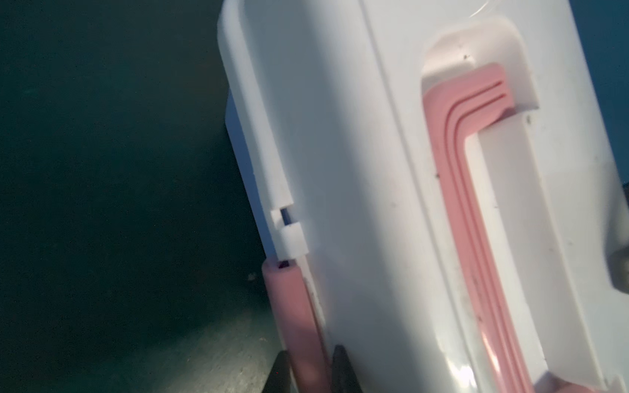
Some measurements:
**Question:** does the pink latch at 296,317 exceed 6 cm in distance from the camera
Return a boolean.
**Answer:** true

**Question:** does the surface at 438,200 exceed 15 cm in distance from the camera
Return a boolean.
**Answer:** false

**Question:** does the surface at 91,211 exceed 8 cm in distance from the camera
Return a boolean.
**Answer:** true

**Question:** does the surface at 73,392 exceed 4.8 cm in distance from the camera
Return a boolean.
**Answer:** true

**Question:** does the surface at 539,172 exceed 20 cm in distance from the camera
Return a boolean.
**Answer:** false

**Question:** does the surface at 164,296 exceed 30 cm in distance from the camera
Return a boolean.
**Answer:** false

